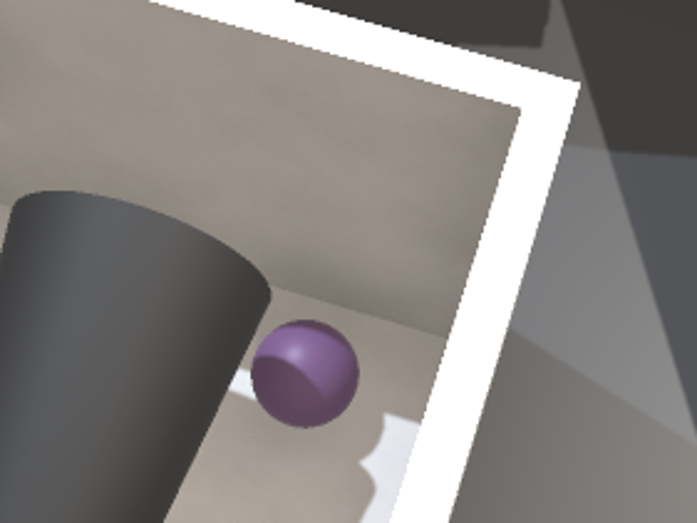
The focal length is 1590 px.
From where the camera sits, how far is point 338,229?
0.56 meters

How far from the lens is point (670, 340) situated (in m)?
0.62

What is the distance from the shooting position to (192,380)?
494 mm

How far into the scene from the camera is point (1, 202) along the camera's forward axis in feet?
2.07

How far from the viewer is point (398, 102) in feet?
1.58

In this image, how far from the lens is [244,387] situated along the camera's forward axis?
0.60m

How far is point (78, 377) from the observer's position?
477 millimetres

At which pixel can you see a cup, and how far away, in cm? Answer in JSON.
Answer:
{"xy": [93, 387], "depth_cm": 47.7}
